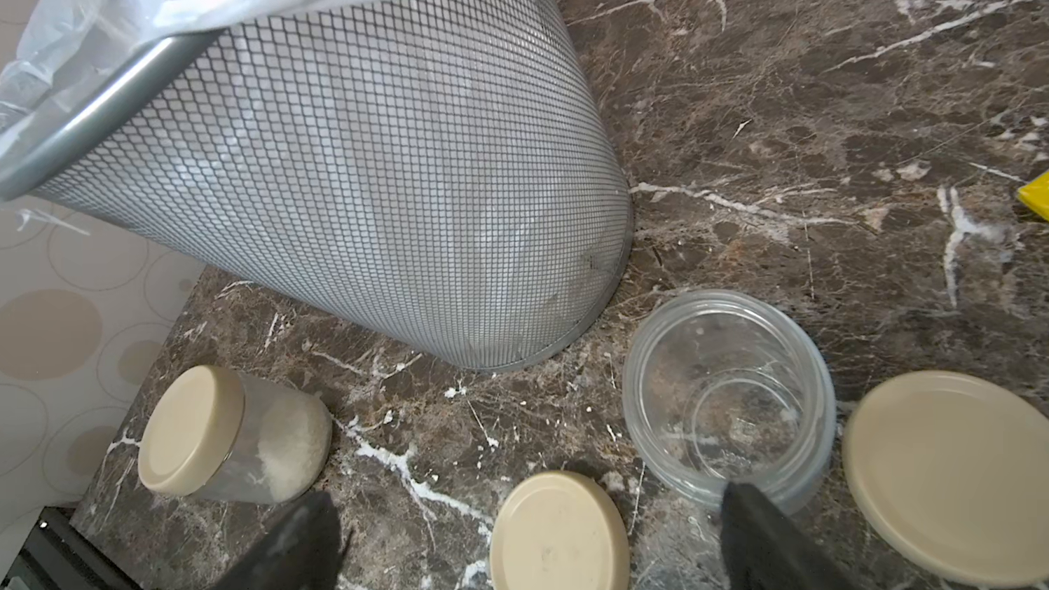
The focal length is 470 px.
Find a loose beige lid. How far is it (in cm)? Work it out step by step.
Location: (559, 557)
Edges: (489, 562), (629, 557)
Apparent span = √((629 − 489)² + (562 − 557)²) = 140 px
True span ≈ 8.4 cm
Distance = focal length × true span / apparent span = 470 × 8.4 / 140 = 28.2 cm
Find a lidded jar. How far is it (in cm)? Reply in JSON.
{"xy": [231, 445], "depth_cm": 33.0}
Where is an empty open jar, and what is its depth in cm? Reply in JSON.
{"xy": [727, 401], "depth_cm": 27.7}
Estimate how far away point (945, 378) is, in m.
0.22
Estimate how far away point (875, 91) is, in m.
0.32
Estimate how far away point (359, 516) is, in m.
0.36
